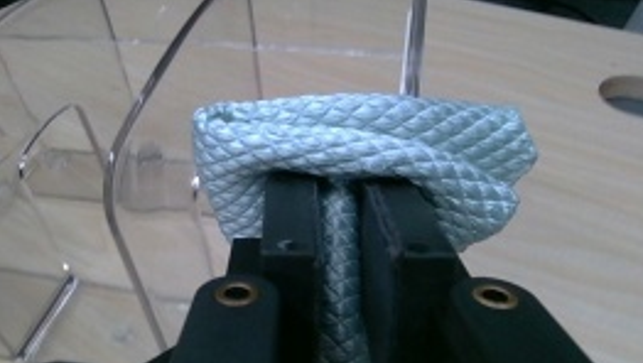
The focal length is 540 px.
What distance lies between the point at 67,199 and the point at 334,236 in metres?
0.27

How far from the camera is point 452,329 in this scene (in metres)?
0.07

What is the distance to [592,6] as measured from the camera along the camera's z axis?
1.78 m

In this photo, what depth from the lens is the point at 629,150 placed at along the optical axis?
0.32 m

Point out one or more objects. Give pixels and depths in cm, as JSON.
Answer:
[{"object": "folded pale blue-grey cloth", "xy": [364, 150], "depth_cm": 8.7}]

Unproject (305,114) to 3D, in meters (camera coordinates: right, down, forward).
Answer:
(-0.003, -0.011, 0.083)

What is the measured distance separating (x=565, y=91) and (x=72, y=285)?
0.33 m

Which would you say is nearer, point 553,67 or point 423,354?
point 423,354

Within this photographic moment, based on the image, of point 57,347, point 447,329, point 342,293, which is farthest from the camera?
point 57,347

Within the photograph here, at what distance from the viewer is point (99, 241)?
0.28m

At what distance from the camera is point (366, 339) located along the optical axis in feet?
0.29

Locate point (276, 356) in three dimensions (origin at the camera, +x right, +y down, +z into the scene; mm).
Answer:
(-5, 19, 58)

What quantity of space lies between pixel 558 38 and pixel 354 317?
396mm

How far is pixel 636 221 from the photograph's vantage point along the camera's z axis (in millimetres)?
284

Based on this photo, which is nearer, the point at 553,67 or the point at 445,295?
the point at 445,295

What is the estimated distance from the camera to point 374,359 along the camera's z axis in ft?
0.28

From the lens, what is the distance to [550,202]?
0.972ft

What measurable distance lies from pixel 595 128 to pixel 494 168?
0.909 ft
